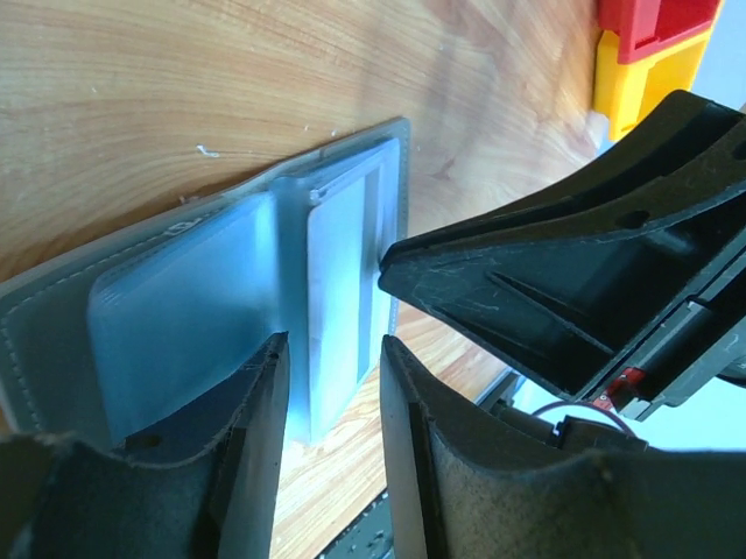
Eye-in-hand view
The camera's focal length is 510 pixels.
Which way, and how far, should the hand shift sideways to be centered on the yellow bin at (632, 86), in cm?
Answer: 26.0 centimetres right
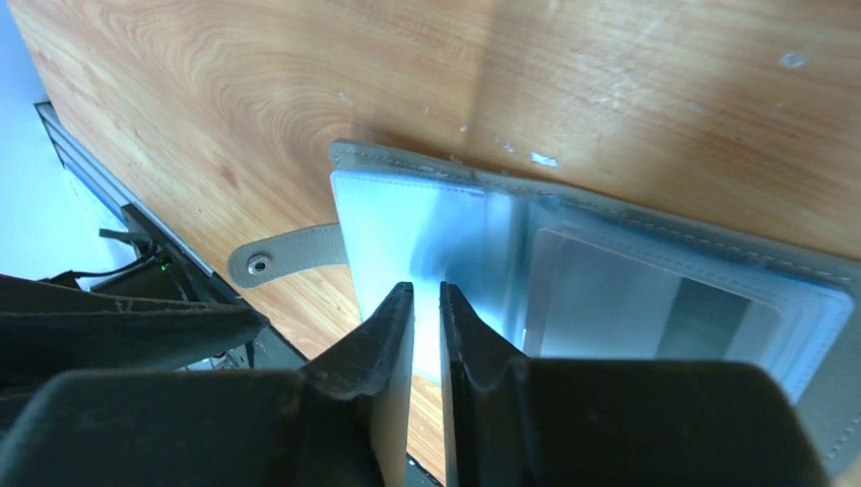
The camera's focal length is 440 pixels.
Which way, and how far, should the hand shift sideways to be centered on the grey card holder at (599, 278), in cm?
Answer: 4.9 centimetres right
